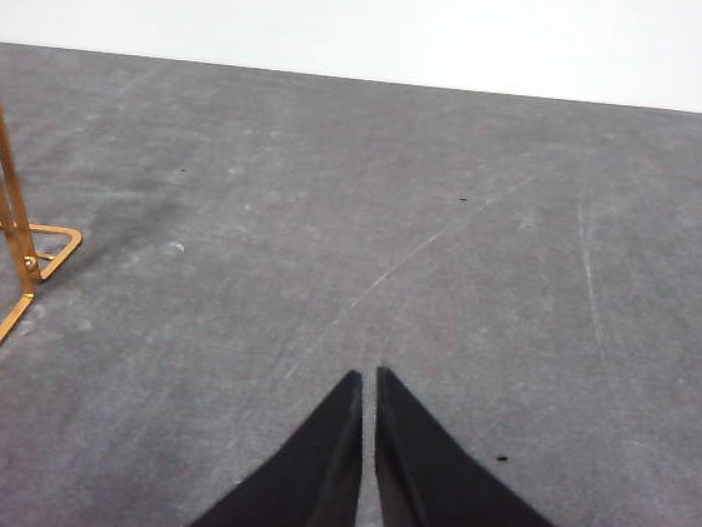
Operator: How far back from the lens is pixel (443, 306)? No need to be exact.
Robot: ~34 centimetres
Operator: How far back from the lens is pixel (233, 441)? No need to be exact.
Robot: ~25 centimetres
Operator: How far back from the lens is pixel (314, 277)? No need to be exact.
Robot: ~35 centimetres
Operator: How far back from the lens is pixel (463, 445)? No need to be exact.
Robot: ~25 centimetres
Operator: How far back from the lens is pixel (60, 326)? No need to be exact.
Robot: ~30 centimetres
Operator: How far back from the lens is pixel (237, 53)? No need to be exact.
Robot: ~68 centimetres
